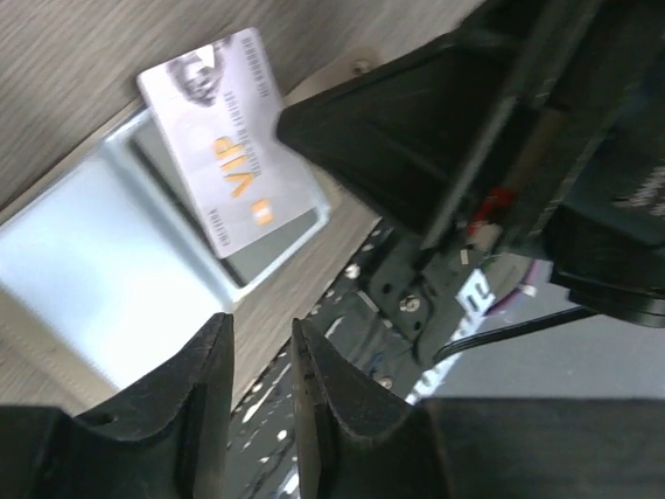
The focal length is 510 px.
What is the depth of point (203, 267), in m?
0.228
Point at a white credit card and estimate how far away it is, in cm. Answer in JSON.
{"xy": [211, 90], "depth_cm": 20.9}
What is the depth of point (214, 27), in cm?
21.6
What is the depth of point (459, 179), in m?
0.152
